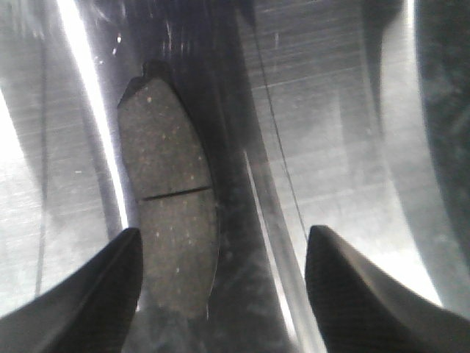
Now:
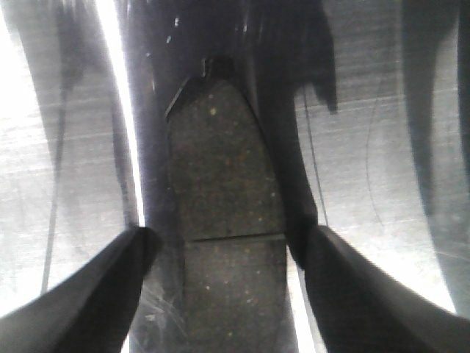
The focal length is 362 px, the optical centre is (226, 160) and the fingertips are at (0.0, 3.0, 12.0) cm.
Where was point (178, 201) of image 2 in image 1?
[129, 169]
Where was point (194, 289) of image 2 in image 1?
[147, 236]
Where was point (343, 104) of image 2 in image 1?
[256, 89]
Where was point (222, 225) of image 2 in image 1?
[164, 184]
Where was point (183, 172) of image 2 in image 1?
[131, 146]
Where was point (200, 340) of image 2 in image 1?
[155, 277]
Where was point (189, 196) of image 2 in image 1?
[137, 164]
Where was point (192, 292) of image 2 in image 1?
[146, 239]
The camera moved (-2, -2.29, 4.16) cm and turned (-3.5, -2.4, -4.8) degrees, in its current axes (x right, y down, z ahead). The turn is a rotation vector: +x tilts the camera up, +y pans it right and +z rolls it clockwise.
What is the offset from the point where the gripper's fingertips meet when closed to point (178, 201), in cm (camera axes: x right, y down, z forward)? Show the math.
Same point in image 1: (129, 169)
Lens distortion: small
With the camera's turn undone = (129, 169) rotated by (3.5, 2.4, 4.8) degrees = (145, 139)
Shift in y = 139 - 201 = -62 px
Pixels from centre = 139 - 160 = -21 px
Depth = (focal length * move down - pixels from centre * move ahead) / shift = (362 * (-2.29) - (-21) * 4.16) / (-62) = (-828.98 - (-87.36)) / (-62) = -741.62 / (-62) = 12.0 cm
Right of the camera = (x - centre x) * depth / focal length = (178 - 226) * 12.0 / 362 = -1.6 cm
Down from the camera = (y - centre y) * depth / focal length = (201 - 160) * 12.0 / 362 = 1.4 cm
From the fingertips = (right, down, depth) - fingertips = (-1.6, 1.4, 12.0) - (0.0, 3.0, 12.0) = (-1.6, -1.6, 0.0) cm
Between the fingers? maybe
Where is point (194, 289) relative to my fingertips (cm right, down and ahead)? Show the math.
Same point in image 1: (147, 236)
Lens distortion: small
With the camera's turn undone = (147, 236) rotated by (3.5, 2.4, 4.8) degrees = (158, 207)
Shift in y = 207 - 289 = -82 px
Pixels from centre = 207 - 160 = 47 px
Depth = (focal length * move down - pixels from centre * move ahead) / shift = (362 * (-2.29) - 47 * 4.16) / (-82) = (-828.98 - 195.52) / (-82) = -1024.5 / (-82) = 12.5 cm
Right of the camera = (x - centre x) * depth / focal length = (194 - 226) * 12.5 / 362 = -1.1 cm
Down from the camera = (y - centre y) * depth / focal length = (289 - 160) * 12.5 / 362 = 4.5 cm
From the fingertips = (right, down, depth) - fingertips = (-1.1, 4.5, 12.5) - (0.0, 3.0, 12.0) = (-1.1, 1.5, 0.5) cm
Between the fingers? maybe
